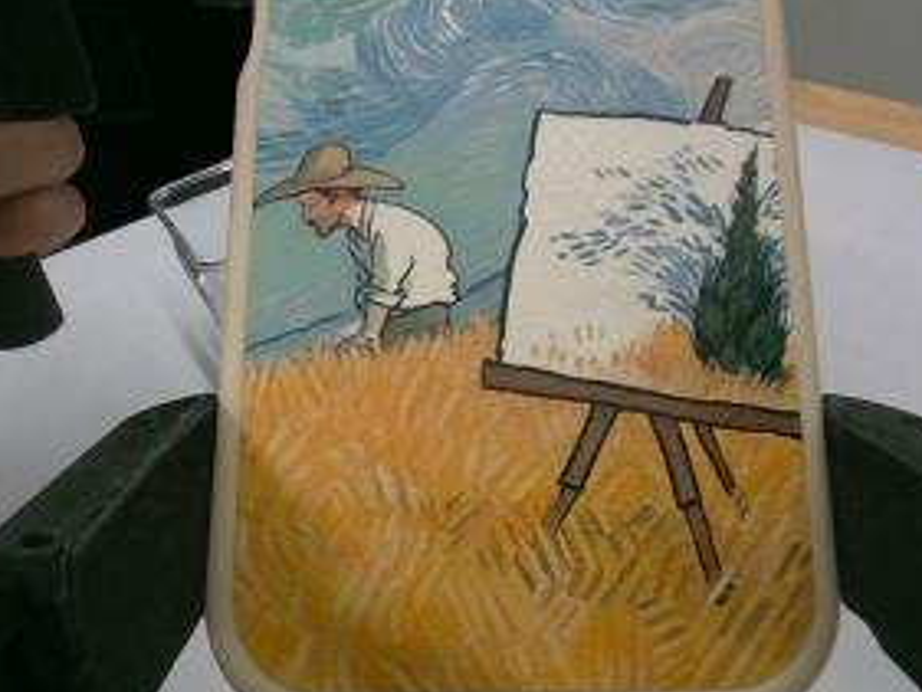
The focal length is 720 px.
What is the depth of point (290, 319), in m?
0.09
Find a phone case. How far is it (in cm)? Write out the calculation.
Pixel: (520, 549)
Edges: (224, 360), (812, 360)
Size in pixels = 812 - 224 = 588 px
Physical size ≈ 7.1 cm
Distance from the camera = focal length × physical size / size in pixels = 720 × 7.1 / 588 = 8.7 cm
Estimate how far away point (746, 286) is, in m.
0.09
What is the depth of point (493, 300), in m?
0.09
